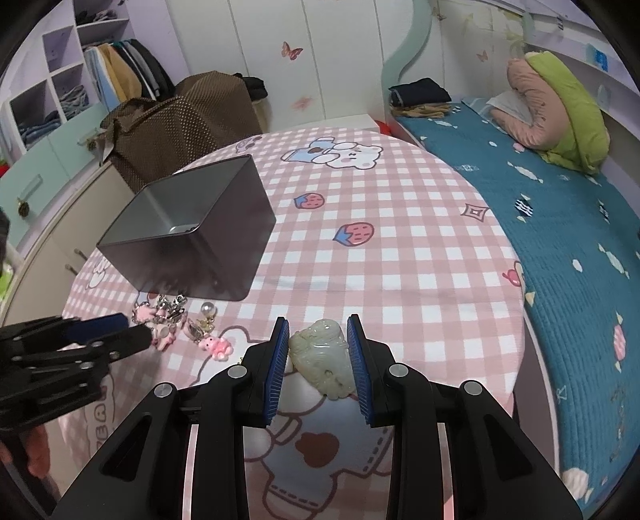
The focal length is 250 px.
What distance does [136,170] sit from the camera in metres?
0.79

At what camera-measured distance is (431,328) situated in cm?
13.1

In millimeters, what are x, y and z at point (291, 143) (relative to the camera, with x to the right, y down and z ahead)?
(-37, -191, 350)

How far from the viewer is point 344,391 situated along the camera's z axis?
0.357 ft

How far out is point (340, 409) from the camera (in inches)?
4.47

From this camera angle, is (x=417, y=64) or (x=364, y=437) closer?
(x=364, y=437)

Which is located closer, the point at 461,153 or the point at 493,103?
the point at 461,153

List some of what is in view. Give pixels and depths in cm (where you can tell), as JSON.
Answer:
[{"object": "teal cover", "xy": [560, 223]}, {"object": "grey metal box", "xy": [192, 236], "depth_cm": 12.6}, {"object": "pale green jade pendant", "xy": [322, 355], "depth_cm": 11.7}]

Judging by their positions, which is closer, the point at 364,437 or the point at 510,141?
the point at 364,437

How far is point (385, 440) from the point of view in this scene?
0.10m

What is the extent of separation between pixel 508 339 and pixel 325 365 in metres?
0.11

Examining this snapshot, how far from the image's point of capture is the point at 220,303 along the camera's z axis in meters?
0.18

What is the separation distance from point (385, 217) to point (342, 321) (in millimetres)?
101

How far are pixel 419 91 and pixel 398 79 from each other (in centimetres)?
22.8

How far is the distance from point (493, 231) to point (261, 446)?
223 millimetres

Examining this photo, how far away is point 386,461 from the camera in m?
0.09

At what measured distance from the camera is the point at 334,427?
10.7 cm

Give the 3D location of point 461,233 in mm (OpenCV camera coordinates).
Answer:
(116, -26, 171)
